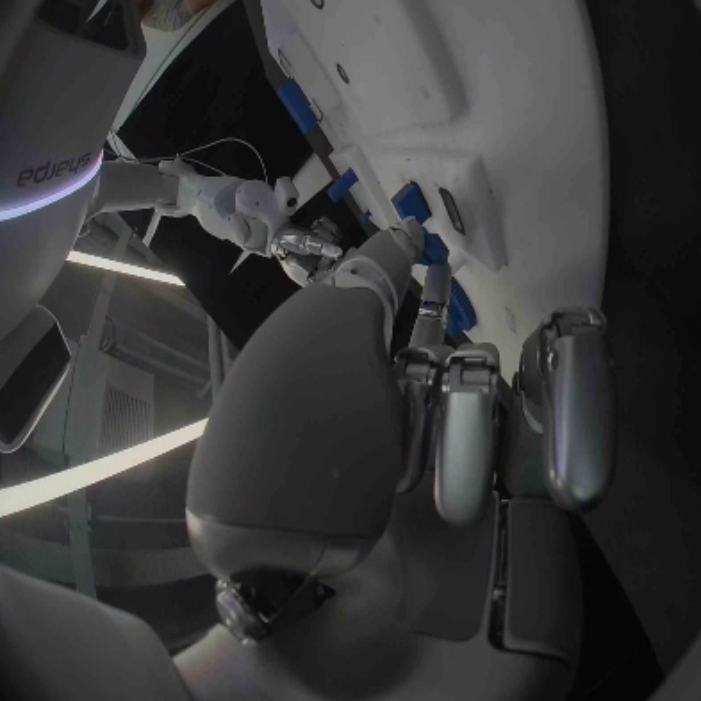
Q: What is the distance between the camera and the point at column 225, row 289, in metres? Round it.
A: roughly 1.42 metres
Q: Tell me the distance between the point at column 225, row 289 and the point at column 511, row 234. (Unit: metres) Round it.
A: roughly 1.61 metres
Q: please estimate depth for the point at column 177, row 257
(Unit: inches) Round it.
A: roughly 49 inches
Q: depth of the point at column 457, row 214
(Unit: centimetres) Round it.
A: roughly 11 centimetres
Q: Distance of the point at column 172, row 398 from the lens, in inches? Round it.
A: roughly 90 inches
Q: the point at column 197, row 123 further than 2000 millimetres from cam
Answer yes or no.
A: no
